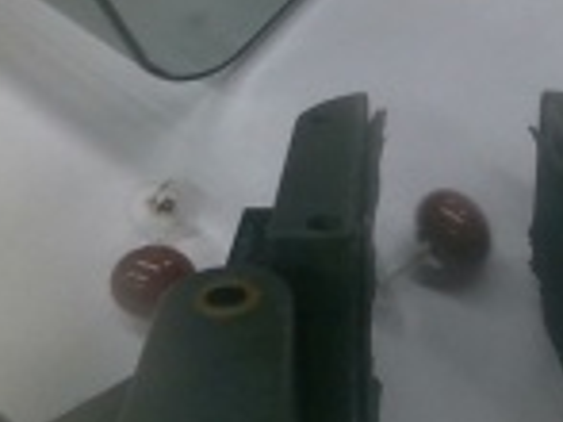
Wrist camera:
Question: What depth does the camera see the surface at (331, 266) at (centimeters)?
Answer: 7.0 centimetres.

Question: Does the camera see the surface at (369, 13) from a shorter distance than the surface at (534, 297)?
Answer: No.

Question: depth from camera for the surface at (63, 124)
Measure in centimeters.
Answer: 14.1 centimetres.

